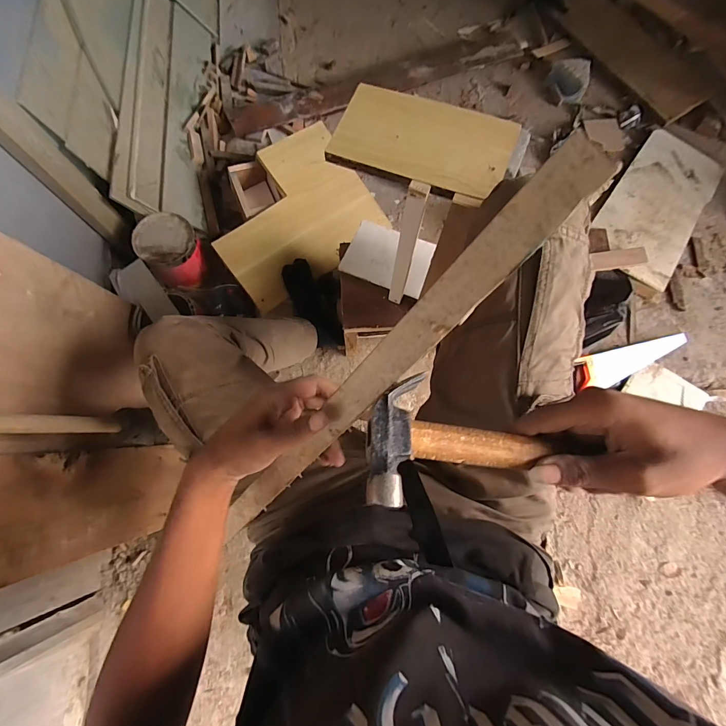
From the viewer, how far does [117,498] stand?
0.698 m

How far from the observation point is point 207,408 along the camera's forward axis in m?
0.500

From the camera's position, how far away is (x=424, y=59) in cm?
126.5

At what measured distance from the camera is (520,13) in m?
1.389

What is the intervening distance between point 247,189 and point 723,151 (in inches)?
61.07

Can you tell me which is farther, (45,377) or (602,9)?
(602,9)

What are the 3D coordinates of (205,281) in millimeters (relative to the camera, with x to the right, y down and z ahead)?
(-458, -238, 1057)

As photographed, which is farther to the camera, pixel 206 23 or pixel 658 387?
pixel 206 23

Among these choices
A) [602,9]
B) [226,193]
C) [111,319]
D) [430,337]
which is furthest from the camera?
[602,9]

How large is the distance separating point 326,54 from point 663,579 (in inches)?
76.26

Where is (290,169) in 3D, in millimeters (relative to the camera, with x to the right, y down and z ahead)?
(-206, -552, 1028)

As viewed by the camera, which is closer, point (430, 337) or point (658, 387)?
point (430, 337)

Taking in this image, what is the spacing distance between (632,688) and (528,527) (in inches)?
6.74

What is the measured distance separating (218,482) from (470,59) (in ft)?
5.145

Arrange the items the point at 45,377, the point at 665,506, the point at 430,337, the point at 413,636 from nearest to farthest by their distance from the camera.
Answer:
1. the point at 430,337
2. the point at 413,636
3. the point at 45,377
4. the point at 665,506

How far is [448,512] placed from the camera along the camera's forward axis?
0.396m

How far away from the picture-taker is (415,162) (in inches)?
20.35

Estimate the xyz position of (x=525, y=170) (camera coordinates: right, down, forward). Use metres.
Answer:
(0.527, -0.629, 1.179)

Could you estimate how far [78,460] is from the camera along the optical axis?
653 mm

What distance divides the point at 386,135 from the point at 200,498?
522 mm

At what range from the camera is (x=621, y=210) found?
3.748ft

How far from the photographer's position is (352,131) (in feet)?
1.716

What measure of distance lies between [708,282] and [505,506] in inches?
45.57
